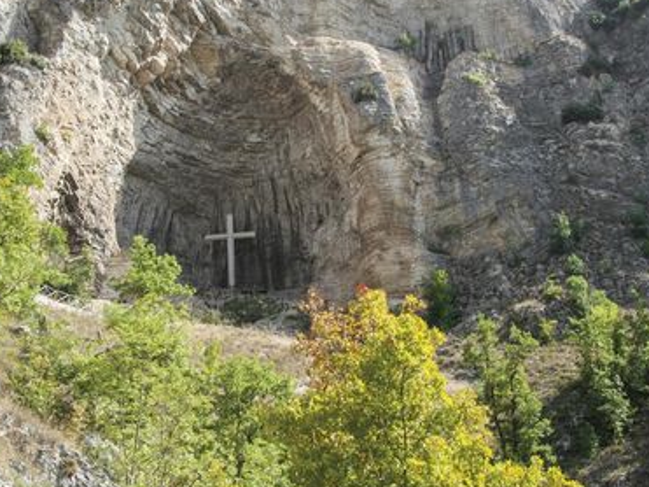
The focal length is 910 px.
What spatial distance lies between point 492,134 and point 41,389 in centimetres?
2907

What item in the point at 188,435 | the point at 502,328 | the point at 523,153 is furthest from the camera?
the point at 523,153

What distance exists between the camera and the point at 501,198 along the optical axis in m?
38.6

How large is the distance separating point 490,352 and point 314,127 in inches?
688

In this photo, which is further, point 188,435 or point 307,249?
point 307,249

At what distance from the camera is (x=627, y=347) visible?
2957cm

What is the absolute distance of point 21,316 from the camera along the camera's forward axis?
17.4 meters

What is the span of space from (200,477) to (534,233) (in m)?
26.7

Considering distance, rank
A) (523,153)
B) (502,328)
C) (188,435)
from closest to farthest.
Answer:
(188,435) → (502,328) → (523,153)

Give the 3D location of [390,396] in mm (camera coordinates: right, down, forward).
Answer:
(801, 1842, 11126)

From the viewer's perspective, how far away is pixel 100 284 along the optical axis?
107ft

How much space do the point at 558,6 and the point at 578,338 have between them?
26462 millimetres

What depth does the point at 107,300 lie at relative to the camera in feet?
103

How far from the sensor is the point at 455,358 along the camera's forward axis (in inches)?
1262

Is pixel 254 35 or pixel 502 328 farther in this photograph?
pixel 254 35

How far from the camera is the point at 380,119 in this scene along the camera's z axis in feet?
131

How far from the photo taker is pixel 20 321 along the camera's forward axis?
19985 millimetres

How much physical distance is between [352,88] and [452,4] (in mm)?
10520

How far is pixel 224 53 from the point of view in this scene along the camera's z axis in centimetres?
4089

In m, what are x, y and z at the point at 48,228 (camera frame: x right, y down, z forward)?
(-6.55, -0.36, 21.38)

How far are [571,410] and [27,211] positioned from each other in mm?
17973

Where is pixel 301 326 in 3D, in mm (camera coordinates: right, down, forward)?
(-877, 3152, 34895)

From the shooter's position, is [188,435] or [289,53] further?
[289,53]
